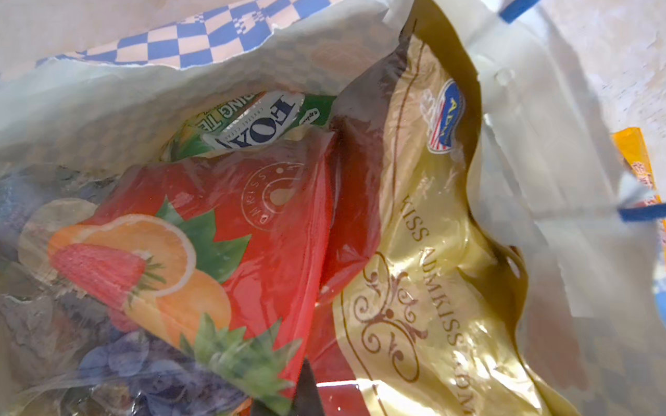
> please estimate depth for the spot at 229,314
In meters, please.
~0.095 meters
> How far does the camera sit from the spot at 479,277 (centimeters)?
~15.3 centimeters
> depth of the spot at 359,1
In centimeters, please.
~13.6 centimeters
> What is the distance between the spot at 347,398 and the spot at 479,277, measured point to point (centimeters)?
~7.1 centimeters
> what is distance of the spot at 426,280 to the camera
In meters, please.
~0.139 meters
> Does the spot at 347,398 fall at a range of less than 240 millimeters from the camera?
Yes
